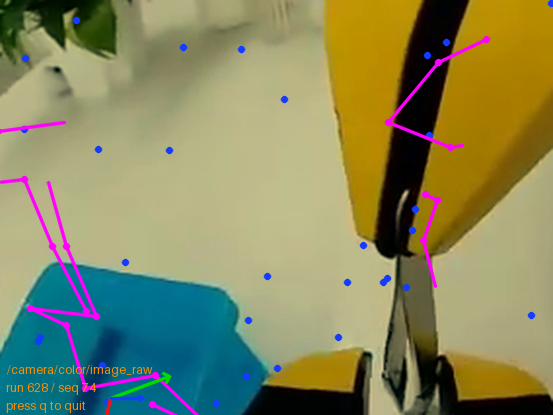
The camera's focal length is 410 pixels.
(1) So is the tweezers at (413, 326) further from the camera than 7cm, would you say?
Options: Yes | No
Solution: Yes
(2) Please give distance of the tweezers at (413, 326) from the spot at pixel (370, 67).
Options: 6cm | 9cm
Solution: 6cm
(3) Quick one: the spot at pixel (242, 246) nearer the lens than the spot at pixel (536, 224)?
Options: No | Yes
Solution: No
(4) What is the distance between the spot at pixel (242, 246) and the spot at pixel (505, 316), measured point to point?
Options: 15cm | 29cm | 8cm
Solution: 15cm
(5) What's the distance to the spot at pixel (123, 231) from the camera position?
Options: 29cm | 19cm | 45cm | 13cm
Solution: 29cm
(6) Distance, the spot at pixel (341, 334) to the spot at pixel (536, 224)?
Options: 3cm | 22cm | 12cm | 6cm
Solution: 12cm
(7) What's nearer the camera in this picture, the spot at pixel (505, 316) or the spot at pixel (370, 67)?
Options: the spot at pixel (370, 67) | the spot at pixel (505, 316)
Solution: the spot at pixel (370, 67)
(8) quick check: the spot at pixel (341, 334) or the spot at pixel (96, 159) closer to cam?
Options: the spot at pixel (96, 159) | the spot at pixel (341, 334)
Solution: the spot at pixel (341, 334)
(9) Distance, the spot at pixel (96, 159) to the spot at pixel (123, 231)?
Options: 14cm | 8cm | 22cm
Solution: 14cm
